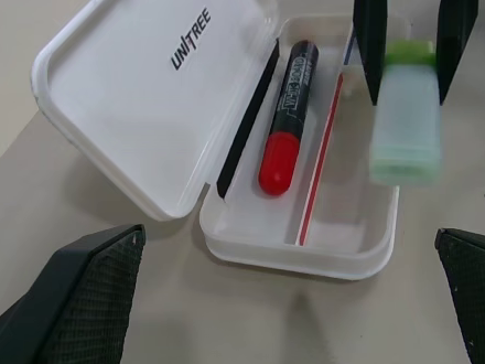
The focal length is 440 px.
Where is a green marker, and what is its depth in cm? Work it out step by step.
Position in the image: (407, 114)
Endpoints: (376, 112), (440, 112)
Span in pixels = 440 - 376 = 64 px
True span ~ 2.4 cm
Distance = focal length * true span / span in pixels = 440 * 2.4 / 64 = 16.5 cm
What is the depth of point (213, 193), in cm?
21.3
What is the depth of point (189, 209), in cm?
18.6
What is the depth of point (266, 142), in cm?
23.0
